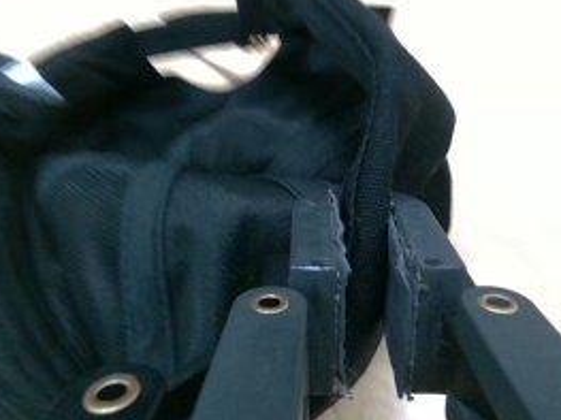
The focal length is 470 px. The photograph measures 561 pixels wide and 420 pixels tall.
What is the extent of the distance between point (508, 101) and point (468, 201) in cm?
6.7

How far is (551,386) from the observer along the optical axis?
50 millimetres

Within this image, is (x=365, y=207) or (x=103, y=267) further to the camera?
(x=103, y=267)

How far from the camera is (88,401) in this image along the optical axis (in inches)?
2.21

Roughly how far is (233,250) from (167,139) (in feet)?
0.377

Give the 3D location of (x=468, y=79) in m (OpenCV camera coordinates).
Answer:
(0.097, -0.067, 0.230)

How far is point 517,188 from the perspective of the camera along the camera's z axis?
0.604 feet

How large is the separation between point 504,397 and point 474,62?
0.224 meters

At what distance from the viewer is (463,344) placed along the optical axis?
6.4 centimetres

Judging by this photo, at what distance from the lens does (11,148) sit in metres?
0.205

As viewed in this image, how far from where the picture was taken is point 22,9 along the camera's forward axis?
14.62 inches

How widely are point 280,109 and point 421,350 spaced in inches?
5.12

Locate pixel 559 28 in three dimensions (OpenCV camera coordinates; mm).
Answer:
(154, -100, 241)

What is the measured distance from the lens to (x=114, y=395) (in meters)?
0.059

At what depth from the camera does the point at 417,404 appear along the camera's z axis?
14.4cm

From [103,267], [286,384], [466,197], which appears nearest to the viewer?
[286,384]

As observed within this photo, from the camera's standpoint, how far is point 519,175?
18.8cm

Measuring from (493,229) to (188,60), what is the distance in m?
0.201

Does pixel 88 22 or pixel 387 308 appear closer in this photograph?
pixel 387 308

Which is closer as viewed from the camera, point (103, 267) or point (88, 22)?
point (103, 267)

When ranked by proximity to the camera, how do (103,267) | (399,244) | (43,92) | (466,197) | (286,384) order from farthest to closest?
(43,92) > (466,197) > (103,267) > (399,244) > (286,384)

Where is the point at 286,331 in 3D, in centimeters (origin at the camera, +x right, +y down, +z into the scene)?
(0.1, 1.7, 6.4)
